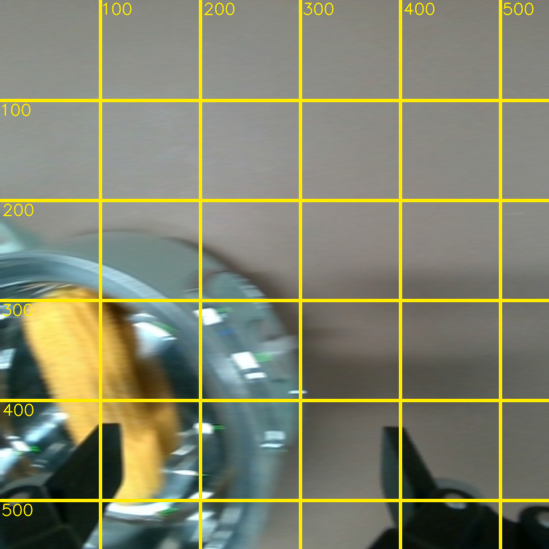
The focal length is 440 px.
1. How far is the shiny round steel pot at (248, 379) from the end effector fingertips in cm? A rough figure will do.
7 centimetres.
